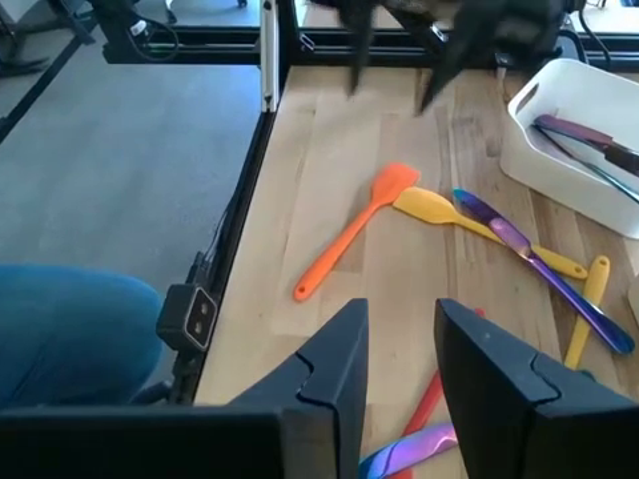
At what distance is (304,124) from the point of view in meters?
0.578

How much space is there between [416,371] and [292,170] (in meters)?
0.279

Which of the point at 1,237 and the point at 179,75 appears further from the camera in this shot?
the point at 179,75

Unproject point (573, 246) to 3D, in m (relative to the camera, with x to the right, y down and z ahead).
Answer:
(0.261, 0.007, 0.418)

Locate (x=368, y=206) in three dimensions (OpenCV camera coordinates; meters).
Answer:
(0.055, -0.036, 0.476)

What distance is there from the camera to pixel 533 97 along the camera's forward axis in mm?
486

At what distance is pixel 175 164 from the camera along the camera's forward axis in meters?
1.813

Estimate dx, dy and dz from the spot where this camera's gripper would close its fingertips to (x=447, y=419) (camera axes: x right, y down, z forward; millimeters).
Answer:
(81, 127, 231)

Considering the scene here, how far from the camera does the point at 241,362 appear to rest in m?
0.392

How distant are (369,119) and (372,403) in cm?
36.6

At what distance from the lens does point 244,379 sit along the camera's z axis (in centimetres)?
38.2

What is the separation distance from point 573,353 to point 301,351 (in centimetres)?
36.4

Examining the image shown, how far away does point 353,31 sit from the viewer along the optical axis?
300 millimetres

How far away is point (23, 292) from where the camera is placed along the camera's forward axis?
0.667 m

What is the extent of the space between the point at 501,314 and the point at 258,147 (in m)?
0.353

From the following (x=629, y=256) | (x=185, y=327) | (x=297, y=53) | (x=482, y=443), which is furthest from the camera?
(x=297, y=53)

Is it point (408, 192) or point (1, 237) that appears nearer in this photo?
point (408, 192)

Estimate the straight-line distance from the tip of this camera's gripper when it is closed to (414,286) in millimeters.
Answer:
317

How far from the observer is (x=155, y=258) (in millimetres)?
1535

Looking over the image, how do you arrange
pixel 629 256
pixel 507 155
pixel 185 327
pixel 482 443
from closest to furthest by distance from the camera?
pixel 482 443
pixel 185 327
pixel 629 256
pixel 507 155

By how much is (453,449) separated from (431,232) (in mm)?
213

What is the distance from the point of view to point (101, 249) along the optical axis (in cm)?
159.0

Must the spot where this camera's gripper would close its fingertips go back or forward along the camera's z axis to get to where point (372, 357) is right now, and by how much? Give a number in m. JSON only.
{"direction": "forward", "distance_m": 0.271}

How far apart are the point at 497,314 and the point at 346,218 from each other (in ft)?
0.608

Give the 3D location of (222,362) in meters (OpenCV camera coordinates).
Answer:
(-0.084, 0.109, 0.394)

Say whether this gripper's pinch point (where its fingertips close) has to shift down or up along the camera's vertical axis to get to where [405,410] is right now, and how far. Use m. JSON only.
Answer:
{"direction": "down", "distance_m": 0.122}
